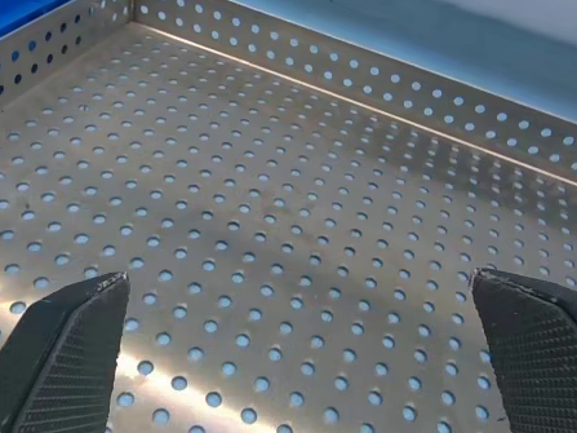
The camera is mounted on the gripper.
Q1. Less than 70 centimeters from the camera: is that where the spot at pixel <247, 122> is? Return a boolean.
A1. true

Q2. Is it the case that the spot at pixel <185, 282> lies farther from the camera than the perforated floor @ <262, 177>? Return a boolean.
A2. false

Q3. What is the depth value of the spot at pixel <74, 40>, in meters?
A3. approximately 0.363 meters

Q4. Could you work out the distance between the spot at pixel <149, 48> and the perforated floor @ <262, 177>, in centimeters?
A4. approximately 16.5 centimeters

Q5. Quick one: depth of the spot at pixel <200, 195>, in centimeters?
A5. approximately 30.4 centimeters

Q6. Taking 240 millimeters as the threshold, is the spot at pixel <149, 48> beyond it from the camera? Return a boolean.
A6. true

